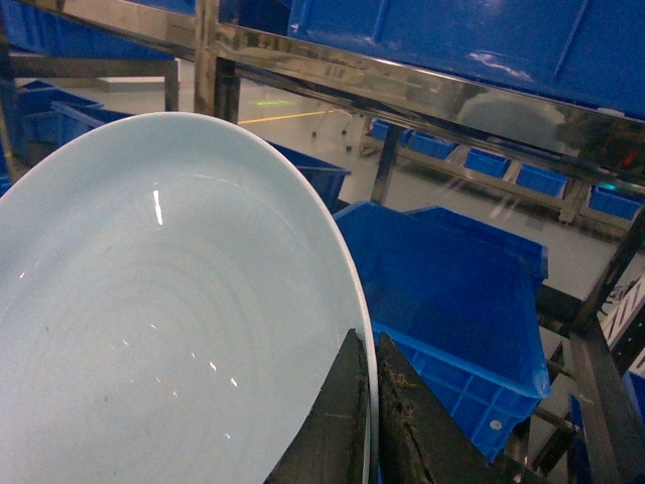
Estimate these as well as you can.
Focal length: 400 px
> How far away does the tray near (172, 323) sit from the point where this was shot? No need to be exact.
13 centimeters
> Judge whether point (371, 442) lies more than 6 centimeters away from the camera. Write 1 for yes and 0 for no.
1
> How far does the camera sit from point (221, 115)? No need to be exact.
58 centimeters
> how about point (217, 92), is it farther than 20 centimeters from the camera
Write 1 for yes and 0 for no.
1
